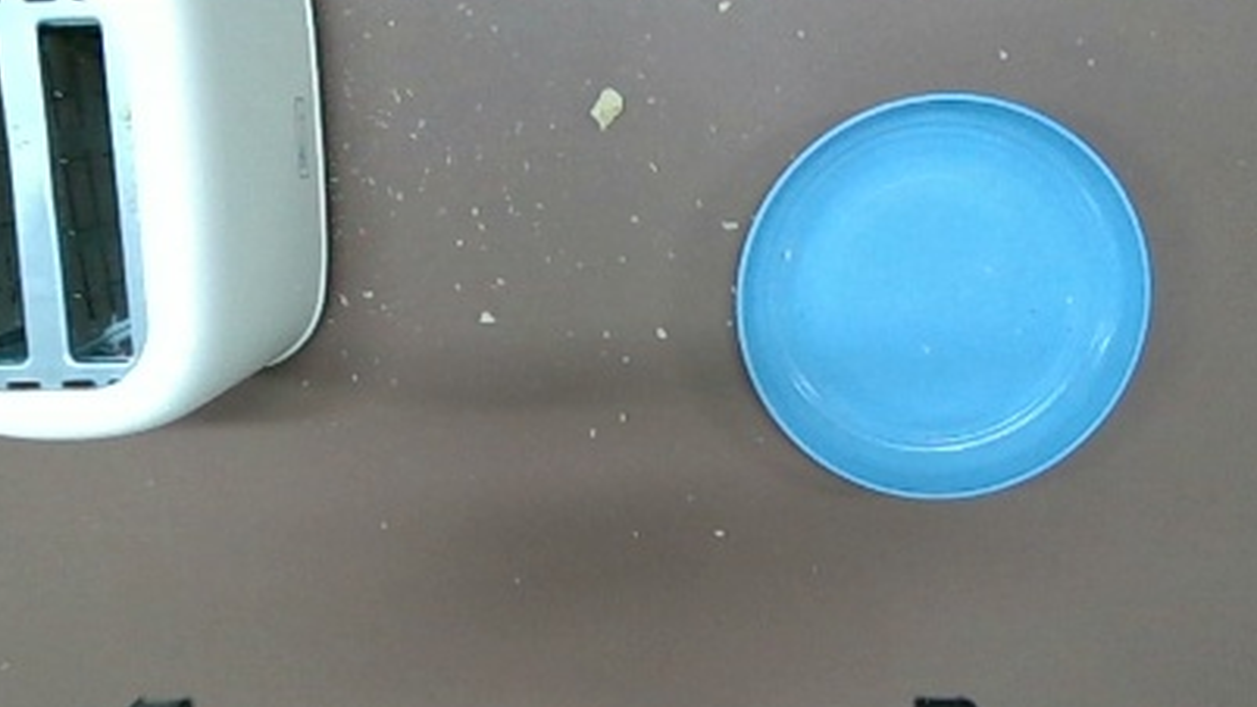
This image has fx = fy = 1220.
The white toaster at <85, 57> lies at roughly 47.5 centimeters from the camera.
The blue plate at <942, 276> lies at roughly 59.8 centimeters from the camera.
The span of the blue plate at <942, 276> from edge to edge is 19.7 centimeters.
The blue plate at <942, 276> lies at a distance from the white toaster at <85, 57> of about 39.8 centimeters.
